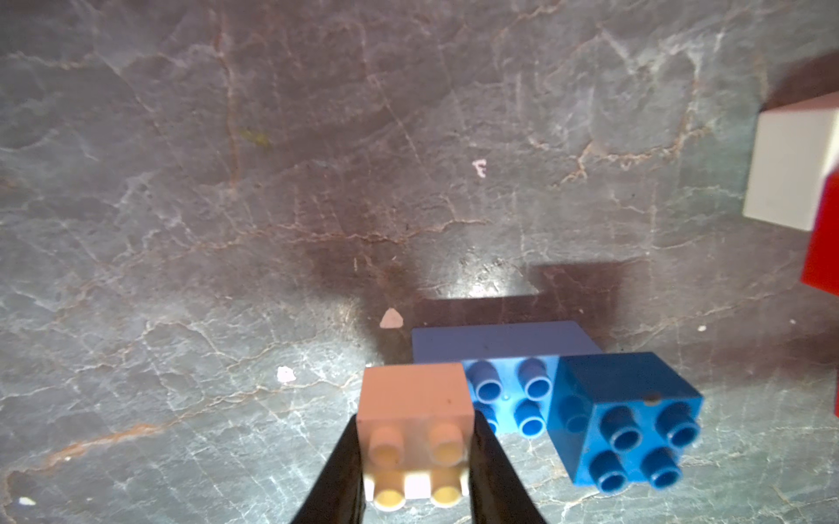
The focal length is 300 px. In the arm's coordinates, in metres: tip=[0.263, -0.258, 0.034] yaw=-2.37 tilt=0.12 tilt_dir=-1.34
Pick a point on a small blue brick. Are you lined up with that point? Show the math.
Small blue brick: pixel (625, 406)
Spot straight below the gripper: (417, 427)
Offset right in the picture ≈ 0.056 m
Offset up in the picture ≈ 0.018 m
Picture right, in the arm's axes = (cos(yaw), sin(yaw)) = (cos(-2.37), sin(-2.37)) = (-0.717, -0.697)
Picture up, in the arm's axes = (-sin(yaw), cos(yaw)) = (0.697, -0.717)
Move = offset right × picture right + offset up × picture up = 0.056 × (-0.717, -0.697) + 0.018 × (0.697, -0.717) = (-0.028, -0.052) m
Goal = tip + move = (0.263, -0.258) + (-0.028, -0.052) = (0.235, -0.310) m
Distance to move = √((-0.028)² + (-0.052)²) = 0.059 m
Lined up (within 0.02 m)? 0.059 ≥ 0.02, so no
